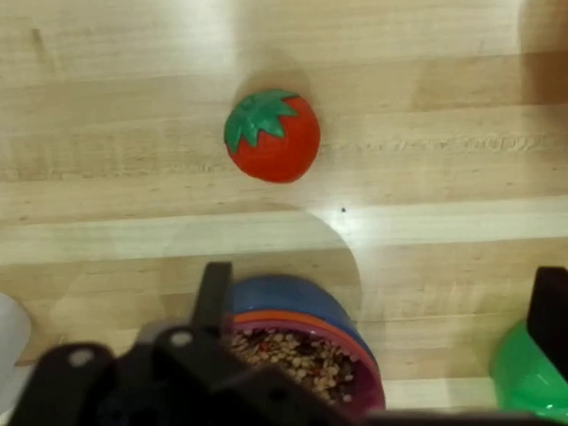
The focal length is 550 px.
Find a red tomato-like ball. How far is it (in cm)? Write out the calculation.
Location: (284, 142)
Opposite edges: (225, 122), (318, 147)
Size in pixels = √((318 − 225)² + (147 − 122)²) = 96 px
True size ≈ 4.4 cm
Depth = focal length × true size ÷ size in pixels = 550 × 4.4 ÷ 96 = 25.2 cm
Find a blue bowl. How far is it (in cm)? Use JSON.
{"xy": [284, 293], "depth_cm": 29.6}
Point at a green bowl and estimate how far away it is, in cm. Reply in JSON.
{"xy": [522, 367], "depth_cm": 31.6}
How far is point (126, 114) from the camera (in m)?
0.278
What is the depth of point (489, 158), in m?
0.288
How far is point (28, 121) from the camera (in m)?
0.280
